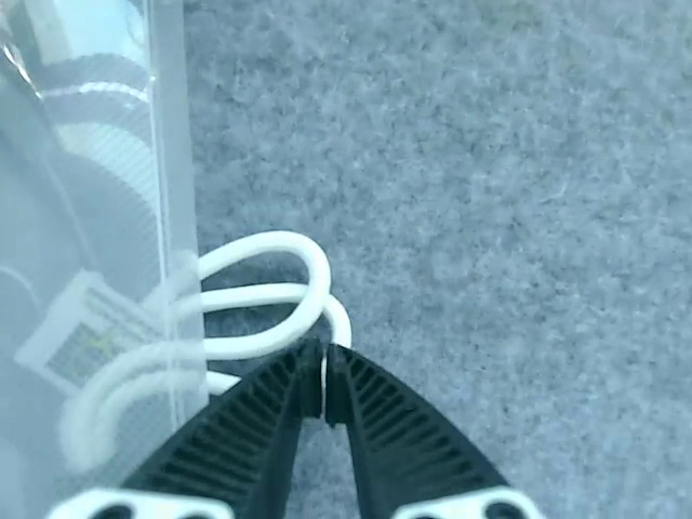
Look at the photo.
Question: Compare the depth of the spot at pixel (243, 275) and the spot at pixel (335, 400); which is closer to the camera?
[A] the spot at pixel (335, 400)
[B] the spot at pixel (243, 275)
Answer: [A]

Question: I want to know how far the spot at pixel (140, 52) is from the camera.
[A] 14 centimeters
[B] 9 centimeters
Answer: [A]

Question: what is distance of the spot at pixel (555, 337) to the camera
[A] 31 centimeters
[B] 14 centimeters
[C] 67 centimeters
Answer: [B]

